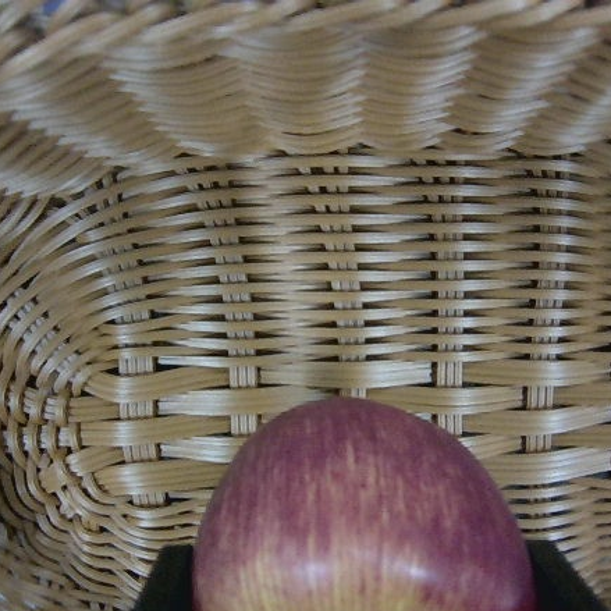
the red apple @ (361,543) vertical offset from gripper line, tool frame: up 23 mm
